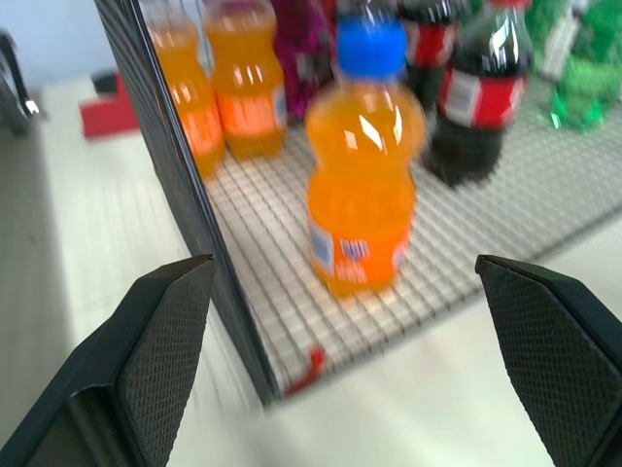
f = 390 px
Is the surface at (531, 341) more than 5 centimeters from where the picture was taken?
yes
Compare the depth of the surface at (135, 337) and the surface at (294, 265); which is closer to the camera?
surface at (135, 337)
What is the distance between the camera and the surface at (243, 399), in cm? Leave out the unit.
21.2
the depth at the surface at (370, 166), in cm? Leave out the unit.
18.2
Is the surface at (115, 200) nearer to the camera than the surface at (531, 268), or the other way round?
surface at (531, 268)
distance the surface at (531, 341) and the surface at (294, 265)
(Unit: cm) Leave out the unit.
20.9
